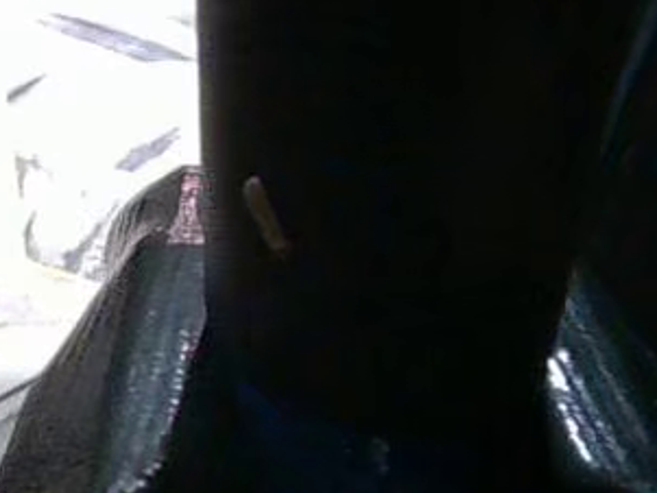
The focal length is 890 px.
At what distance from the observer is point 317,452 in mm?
63

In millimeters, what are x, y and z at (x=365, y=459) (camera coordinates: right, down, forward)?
(2, 14, 62)

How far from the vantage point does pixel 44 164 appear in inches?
52.94

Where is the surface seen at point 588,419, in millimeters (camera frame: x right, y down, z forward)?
(17, 11, 63)

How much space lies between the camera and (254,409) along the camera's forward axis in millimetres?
63

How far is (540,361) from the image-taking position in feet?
0.21

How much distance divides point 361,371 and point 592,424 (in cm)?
1.6

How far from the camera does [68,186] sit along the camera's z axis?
4.304 ft

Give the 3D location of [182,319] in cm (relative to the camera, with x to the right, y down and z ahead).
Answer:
(-1.1, 0.5, 6.4)

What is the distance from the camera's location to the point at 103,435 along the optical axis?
5.7cm

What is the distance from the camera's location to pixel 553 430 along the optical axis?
0.06 meters

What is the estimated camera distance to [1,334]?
109.4 centimetres

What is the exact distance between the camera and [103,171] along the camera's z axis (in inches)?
53.23
